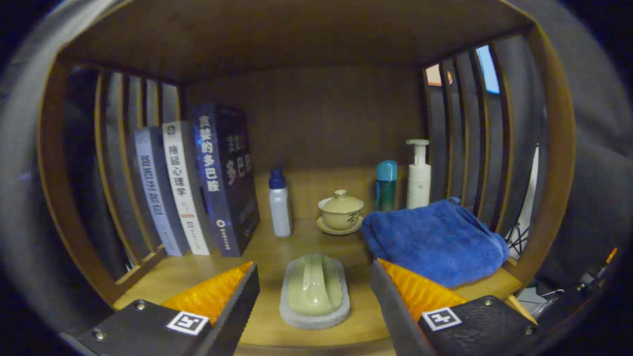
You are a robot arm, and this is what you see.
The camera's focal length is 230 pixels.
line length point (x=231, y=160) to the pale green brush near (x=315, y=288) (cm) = 25.1
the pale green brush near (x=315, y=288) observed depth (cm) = 18.9
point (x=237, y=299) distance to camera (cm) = 9.4
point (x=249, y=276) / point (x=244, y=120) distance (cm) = 37.4
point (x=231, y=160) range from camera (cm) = 33.9
